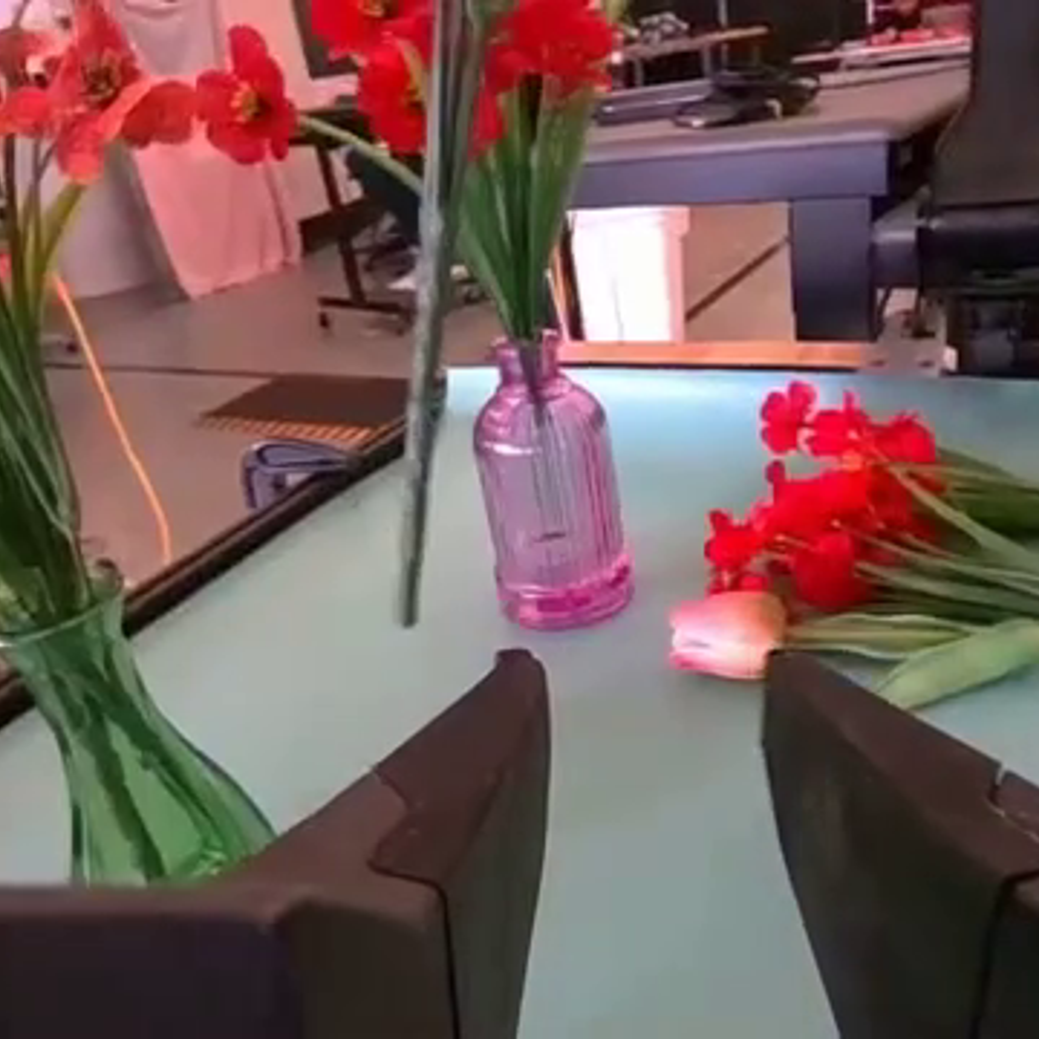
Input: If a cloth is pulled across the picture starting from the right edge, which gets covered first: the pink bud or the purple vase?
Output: the pink bud
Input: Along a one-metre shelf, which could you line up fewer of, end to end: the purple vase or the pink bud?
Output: the purple vase
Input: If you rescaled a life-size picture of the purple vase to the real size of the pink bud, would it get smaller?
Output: yes
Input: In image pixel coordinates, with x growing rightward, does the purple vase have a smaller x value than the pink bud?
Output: yes
